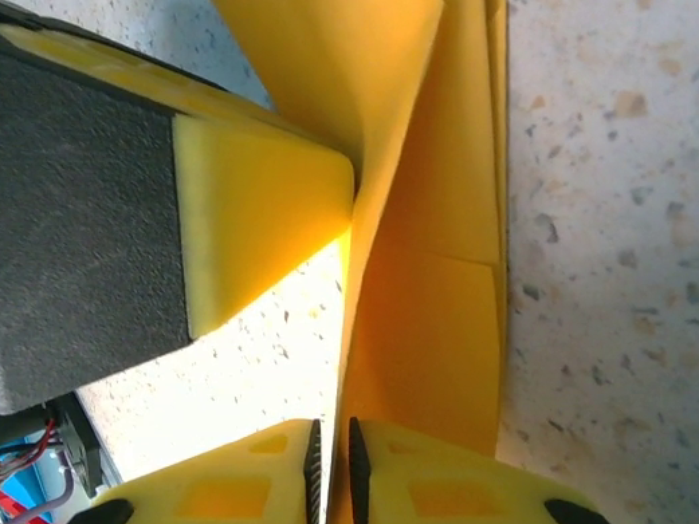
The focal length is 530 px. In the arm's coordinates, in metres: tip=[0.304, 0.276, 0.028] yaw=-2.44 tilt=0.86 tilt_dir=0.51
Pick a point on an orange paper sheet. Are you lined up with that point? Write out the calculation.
Orange paper sheet: pixel (369, 26)
Spot straight below the gripper: (396, 409)
Gap right in the image: about -0.007 m
Gap up in the image: about 0.070 m
Image right, in the arm's axes = (cos(yaw), sin(yaw)) = (cos(-2.44), sin(-2.44)) = (-0.764, -0.645)
Image up, in the arm's axes = (-sin(yaw), cos(yaw)) = (0.645, -0.764)
Move = gap right * image right + gap up * image up = -0.007 * (-0.764, -0.645) + 0.070 * (0.645, -0.764) = (0.050, -0.049) m
Target = tip + move = (0.304, 0.276) + (0.050, -0.049) = (0.354, 0.227) m
Length of the move = sqrt(0.050^2 + (-0.049)^2) = 0.070 m
Lined up (within 0.02 m)? 0.070 >= 0.02, so no
